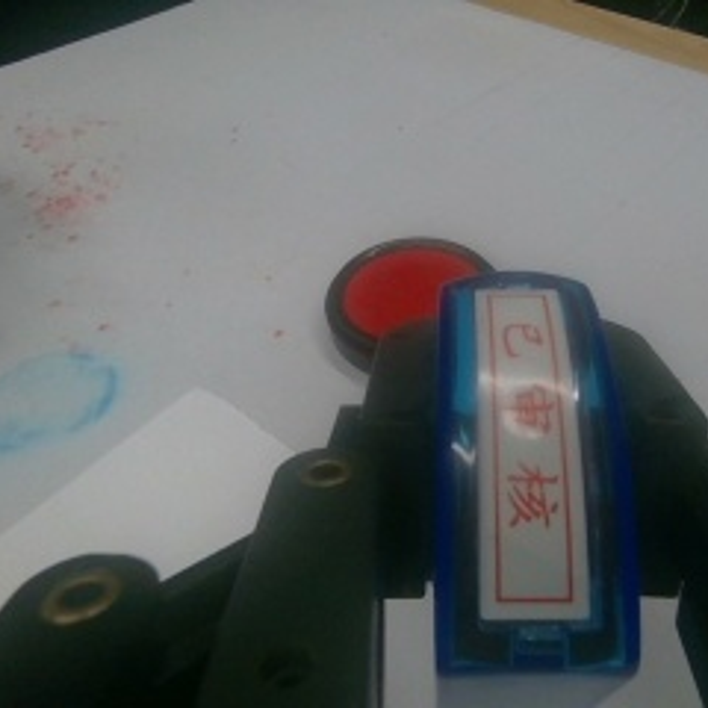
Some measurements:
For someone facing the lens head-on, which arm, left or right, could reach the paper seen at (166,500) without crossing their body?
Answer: Right
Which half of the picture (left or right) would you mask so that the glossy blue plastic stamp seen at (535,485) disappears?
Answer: Right
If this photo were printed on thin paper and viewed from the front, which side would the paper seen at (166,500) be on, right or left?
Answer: Left
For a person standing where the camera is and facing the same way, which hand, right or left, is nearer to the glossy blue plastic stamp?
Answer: Right
